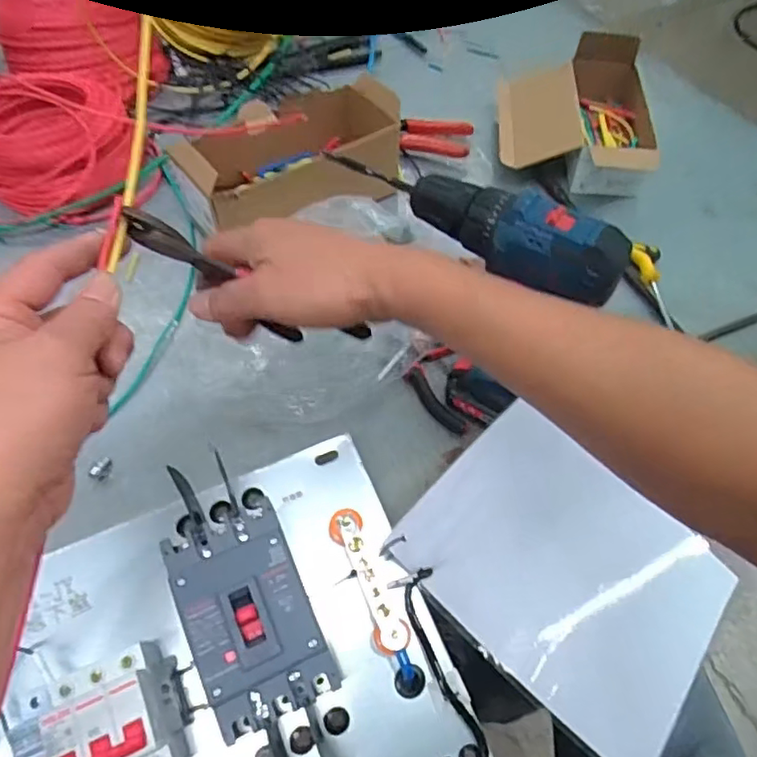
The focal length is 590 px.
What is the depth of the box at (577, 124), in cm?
75.1
